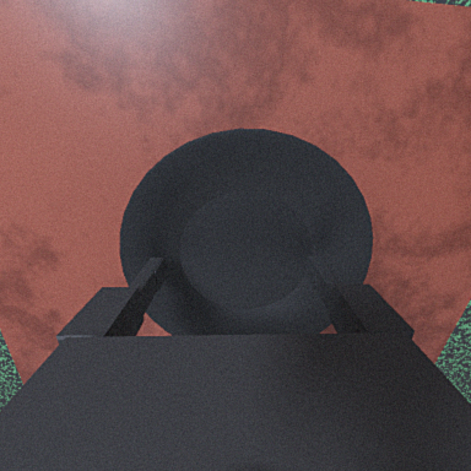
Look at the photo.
From the end effector fingertips to the spot at pixel (144,93) it is 13 cm.
With the gripper as reference, the spot at pixel (215,98) sits to the left.
In my own camera frame, to point at the plate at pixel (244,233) I have to go up.
The approach-axis offset between the TCP and the plate is 1 cm.
Measured from the fingertips in the gripper frame, the spot at pixel (247,307) lies 1 cm right, 5 cm down and 1 cm forward.
